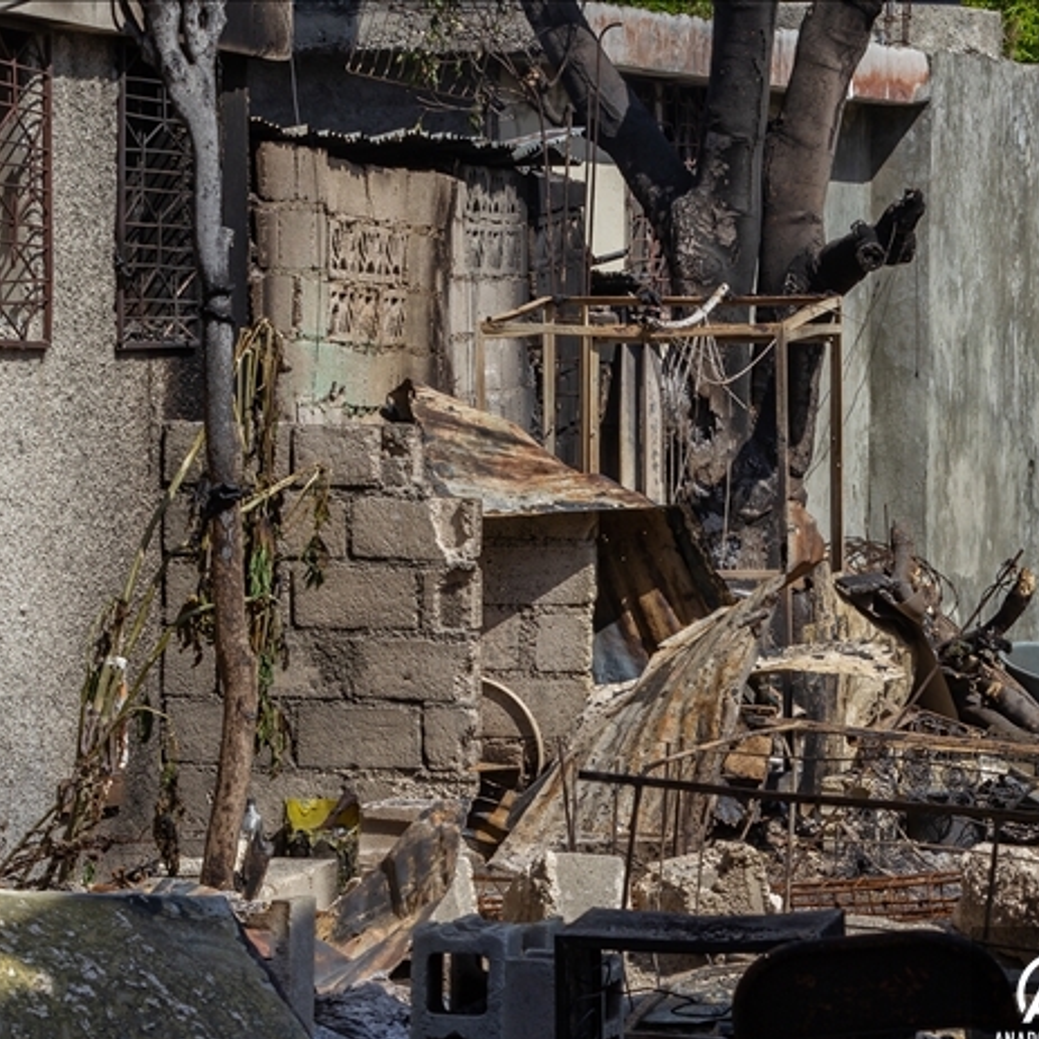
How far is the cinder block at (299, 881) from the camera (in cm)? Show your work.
Endpoints: (262, 884), (338, 884)
Real size: about 26.8 cm
Apparent size = 338 - 262 = 76 px
Focal length: about 5800 px
Depth = focal length * real size / apparent size = 5800 * 26.8 / 76 = 2045.3 cm
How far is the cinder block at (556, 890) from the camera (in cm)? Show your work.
Endpoints: (506, 891), (623, 890)
Real size: about 37.7 cm
Apparent size = sqrt((623 - 506)^2 + (891 - 890)^2) = 117 px
Depth = focal length * real size / apparent size = 5800 * 37.7 / 117 = 1868.9 cm
